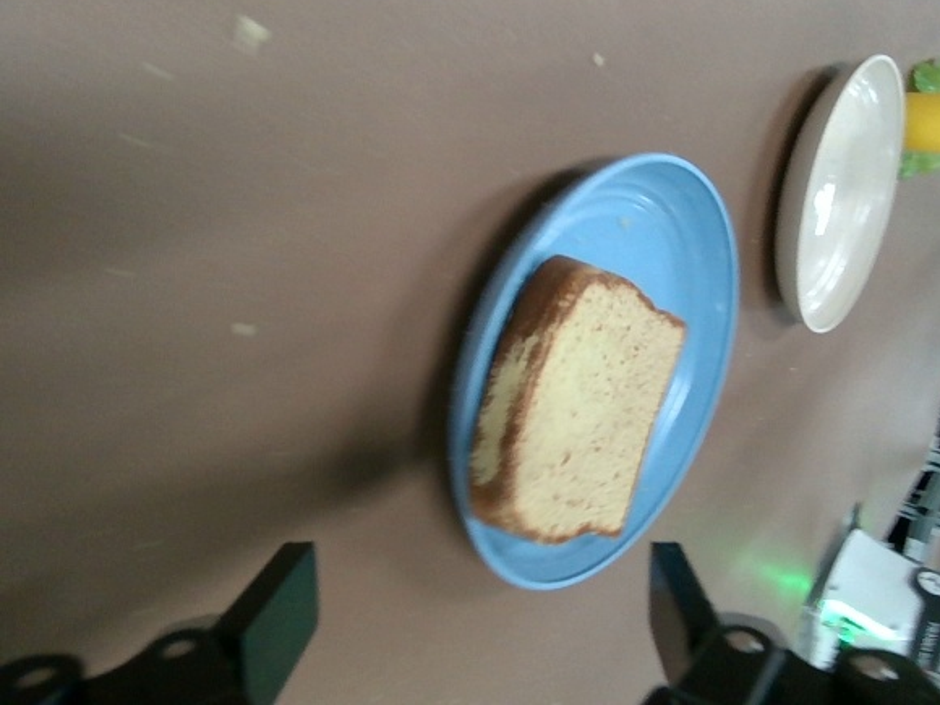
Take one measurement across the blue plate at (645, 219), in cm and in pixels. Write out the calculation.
True size ≈ 19.3 cm
Edges: (514, 582), (669, 156)
Size in the image = √((669 - 514)² + (582 - 156)²) = 453 px
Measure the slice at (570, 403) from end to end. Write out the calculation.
True size ≈ 10.2 cm
Edges: (527, 538), (613, 274)
Size in the image = √((613 - 527)² + (538 - 274)²) = 278 px
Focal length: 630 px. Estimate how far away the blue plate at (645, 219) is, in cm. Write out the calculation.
Distance = focal length · true size / size in the image = 630 · 19.3 / 453 = 26.8 cm
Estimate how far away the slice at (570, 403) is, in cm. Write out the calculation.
Distance = focal length · true size / size in the image = 630 · 10.2 / 278 = 23.1 cm
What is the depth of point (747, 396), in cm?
47.5
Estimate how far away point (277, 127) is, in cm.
16.7
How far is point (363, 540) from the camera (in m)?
0.225
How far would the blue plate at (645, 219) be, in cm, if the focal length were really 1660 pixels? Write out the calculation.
Distance = focal length · true size / size in the image = 1660 · 19.3 / 453 = 70.7 cm
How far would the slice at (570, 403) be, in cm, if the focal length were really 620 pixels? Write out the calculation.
Distance = focal length · true size / size in the image = 620 · 10.2 / 278 = 22.7 cm
